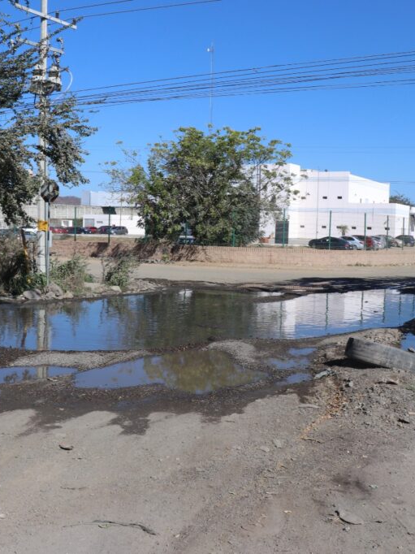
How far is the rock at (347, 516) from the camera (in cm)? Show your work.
Edge pixels: (335, 511), (362, 523)
Actual size ≈ 21.9 cm
Size in the image = √((362 − 335)² + (523 − 511)²) = 30 px
Focal length ≈ 660 px
Distance from the camera = focal length × actual size / size in the image = 660 × 21.9 / 30 = 481.8 cm
